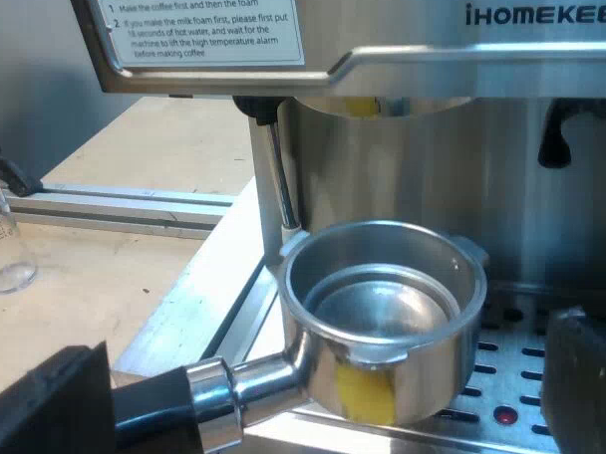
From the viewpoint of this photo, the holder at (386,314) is twenty centimetres away.
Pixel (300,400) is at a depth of nineteen centimetres.
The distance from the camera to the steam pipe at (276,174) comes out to thirty-six centimetres.
